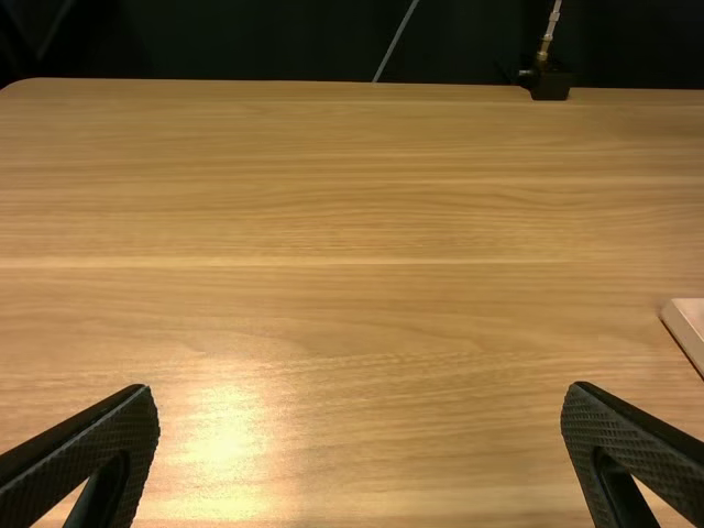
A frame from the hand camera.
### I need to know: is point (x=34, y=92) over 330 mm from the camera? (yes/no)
yes

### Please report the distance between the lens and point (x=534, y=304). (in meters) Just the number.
0.287

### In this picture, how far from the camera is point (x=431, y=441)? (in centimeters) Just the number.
21.6

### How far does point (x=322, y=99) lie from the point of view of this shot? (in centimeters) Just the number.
52.6

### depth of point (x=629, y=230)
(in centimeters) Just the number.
35.1

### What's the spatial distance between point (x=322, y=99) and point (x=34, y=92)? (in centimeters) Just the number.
35.0

